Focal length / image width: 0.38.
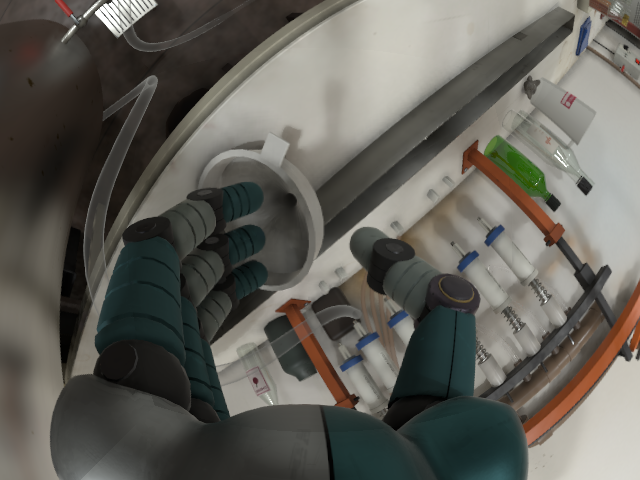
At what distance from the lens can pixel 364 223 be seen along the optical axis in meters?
0.48

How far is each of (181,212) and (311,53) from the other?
18.5cm

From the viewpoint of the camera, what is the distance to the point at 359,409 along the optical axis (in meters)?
0.55

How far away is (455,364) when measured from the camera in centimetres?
8.1

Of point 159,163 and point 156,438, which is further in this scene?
point 159,163

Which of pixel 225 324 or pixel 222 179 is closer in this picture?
pixel 222 179

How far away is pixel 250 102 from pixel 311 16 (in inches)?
4.22

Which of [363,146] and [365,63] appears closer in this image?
[365,63]

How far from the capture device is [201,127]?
0.623ft

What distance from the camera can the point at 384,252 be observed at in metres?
0.16

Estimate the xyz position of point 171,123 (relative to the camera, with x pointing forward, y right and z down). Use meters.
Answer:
(0.749, -0.572, -0.449)

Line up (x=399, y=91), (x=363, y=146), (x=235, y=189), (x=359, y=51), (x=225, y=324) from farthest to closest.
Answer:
(x=225, y=324) > (x=363, y=146) > (x=399, y=91) > (x=359, y=51) > (x=235, y=189)

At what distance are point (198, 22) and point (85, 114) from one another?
63.0 cm

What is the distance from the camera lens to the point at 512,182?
42.0cm

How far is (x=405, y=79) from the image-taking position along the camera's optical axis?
25.5 centimetres

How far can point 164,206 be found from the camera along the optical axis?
0.23m

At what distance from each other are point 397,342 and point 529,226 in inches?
18.68

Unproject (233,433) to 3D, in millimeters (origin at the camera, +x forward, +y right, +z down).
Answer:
(31, -15, 34)

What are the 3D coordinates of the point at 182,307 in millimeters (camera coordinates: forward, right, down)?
(111, -72, 35)

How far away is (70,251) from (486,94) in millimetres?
1632

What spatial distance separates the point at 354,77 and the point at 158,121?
3.306ft

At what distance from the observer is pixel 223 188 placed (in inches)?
6.28

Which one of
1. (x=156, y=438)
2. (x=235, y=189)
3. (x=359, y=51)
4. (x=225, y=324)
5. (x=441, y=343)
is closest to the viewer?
(x=156, y=438)
